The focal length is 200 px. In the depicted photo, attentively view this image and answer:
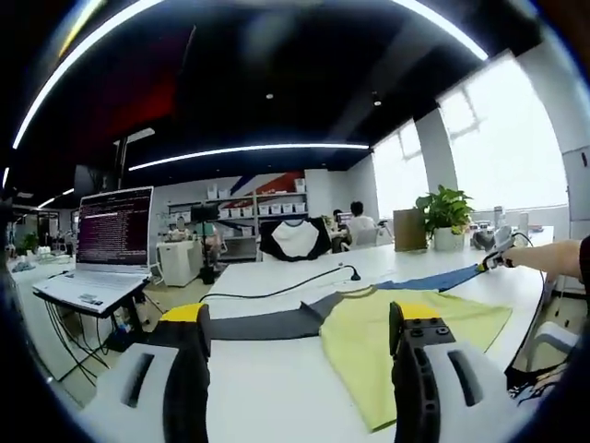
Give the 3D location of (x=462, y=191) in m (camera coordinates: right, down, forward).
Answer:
(0.897, -0.154, 0.801)

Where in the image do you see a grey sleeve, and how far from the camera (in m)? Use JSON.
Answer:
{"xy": [267, 325], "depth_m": 0.389}

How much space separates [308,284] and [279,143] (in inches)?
148.00

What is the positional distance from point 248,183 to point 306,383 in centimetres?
555.1

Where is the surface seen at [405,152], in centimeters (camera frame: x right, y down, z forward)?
(203.9, -130.7, 328.4)

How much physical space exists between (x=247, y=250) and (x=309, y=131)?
3480 millimetres

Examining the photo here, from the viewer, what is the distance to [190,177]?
16.755 feet

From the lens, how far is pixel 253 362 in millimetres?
254

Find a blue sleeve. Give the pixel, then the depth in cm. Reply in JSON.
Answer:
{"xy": [433, 279], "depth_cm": 51.3}

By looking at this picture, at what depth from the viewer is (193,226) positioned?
4.457 m

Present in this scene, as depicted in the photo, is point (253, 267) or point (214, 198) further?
point (214, 198)

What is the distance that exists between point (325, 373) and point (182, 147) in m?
4.460

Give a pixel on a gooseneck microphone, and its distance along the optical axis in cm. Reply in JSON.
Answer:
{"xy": [355, 274], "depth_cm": 66.8}

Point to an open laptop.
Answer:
[101,240]

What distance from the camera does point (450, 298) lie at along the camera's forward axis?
0.349 meters

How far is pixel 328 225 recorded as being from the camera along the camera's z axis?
3542mm

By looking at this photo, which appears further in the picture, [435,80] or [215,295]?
[435,80]

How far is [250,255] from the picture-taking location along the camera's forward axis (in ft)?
17.018

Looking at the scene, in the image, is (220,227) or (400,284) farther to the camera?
(220,227)

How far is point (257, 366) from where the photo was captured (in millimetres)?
241

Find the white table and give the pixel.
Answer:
(277, 406)

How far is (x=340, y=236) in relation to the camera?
320.2 centimetres
